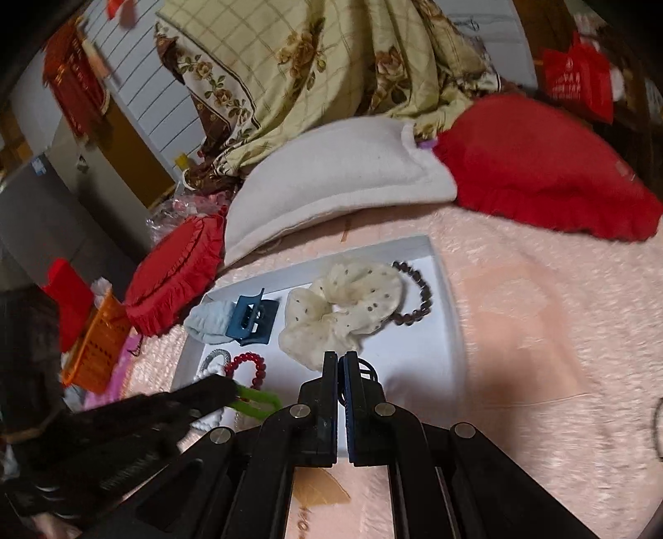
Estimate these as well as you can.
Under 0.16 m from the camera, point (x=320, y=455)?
yes
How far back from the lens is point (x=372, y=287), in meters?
Roughly 0.238 m from the viewpoint.
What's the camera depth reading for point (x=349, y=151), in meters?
Close to 0.314 m.
